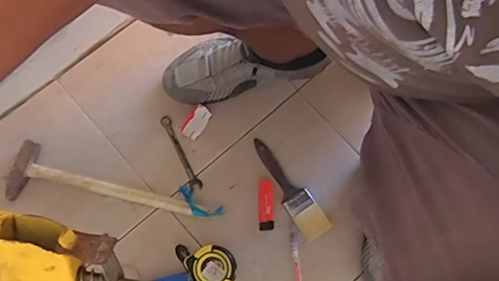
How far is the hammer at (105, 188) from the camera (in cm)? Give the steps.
Edges: (5, 188), (223, 208)
Physical size across the view ≈ 34.7 cm
Size in pixels = √((223 − 5)² + (208 − 188)²) = 219 px
Focal length ≈ 450 px
Distance from the camera = focal length × physical size ÷ size in pixels = 450 × 34.7 ÷ 219 = 71.3 cm
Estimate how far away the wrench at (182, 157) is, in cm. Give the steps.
Edges: (164, 115), (200, 189)
Physical size across the view ≈ 13.6 cm
Size in pixels = √((200 − 164)² + (189 − 115)²) = 82 px
Distance from the camera = focal length × physical size ÷ size in pixels = 450 × 13.6 ÷ 82 = 74.6 cm
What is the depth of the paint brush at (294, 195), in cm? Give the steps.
Edges: (253, 140), (321, 235)
Physical size across the view ≈ 18.9 cm
Size in pixels = √((321 − 253)² + (235 − 140)²) = 117 px
Distance from the camera = focal length × physical size ÷ size in pixels = 450 × 18.9 ÷ 117 = 72.7 cm
